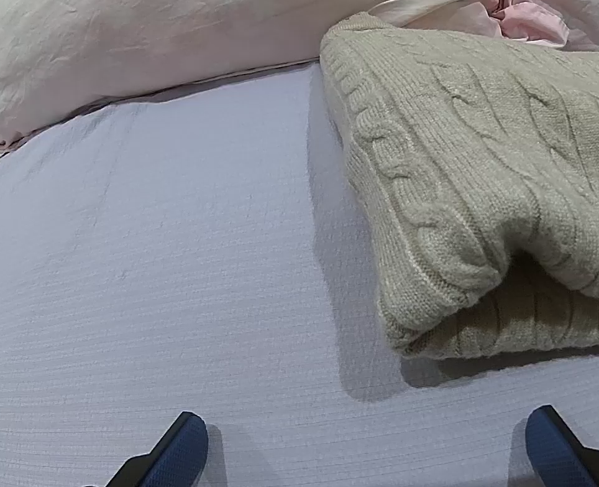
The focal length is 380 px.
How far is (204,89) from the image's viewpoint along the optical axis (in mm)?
274

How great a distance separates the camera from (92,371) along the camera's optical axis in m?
0.149

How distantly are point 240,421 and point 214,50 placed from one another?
247 millimetres

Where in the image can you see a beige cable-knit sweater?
(568,187)

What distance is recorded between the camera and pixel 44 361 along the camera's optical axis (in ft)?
0.519

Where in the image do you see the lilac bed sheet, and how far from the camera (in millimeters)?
(120, 287), 172 millimeters

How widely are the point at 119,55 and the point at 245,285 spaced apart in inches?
8.99

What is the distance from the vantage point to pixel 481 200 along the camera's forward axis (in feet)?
0.280

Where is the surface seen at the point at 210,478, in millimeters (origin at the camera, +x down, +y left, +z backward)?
(80, 35, -115)

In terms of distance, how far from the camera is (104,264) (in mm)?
184

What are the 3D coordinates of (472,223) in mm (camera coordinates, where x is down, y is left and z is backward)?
(-6, -40, -85)

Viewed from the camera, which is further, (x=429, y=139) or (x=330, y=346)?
(x=330, y=346)

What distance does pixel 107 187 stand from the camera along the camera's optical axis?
0.220 meters

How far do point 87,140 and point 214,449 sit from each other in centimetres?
24.9

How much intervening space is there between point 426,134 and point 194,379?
11.9 cm

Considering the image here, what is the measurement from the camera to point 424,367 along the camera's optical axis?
0.423 ft

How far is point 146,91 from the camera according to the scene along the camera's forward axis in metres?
0.278

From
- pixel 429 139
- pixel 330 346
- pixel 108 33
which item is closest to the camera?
pixel 429 139

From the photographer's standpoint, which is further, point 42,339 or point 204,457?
point 42,339
